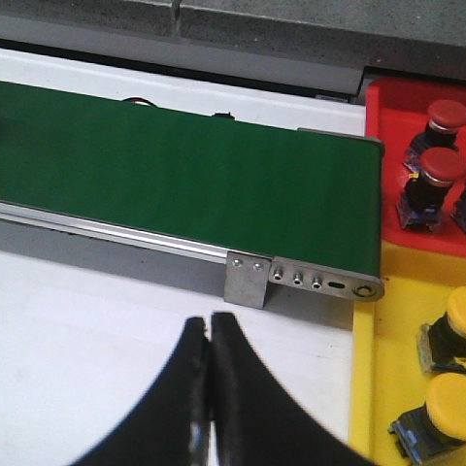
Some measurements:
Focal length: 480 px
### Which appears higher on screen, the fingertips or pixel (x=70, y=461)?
the fingertips

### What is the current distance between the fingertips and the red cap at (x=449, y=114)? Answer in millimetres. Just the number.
416

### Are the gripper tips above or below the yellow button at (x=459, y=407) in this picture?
above

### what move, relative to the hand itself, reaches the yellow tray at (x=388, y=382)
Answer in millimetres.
right: 131, down: 166, forward: 195

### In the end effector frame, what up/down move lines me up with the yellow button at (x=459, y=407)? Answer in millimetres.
down: 121

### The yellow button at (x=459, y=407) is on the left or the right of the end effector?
right

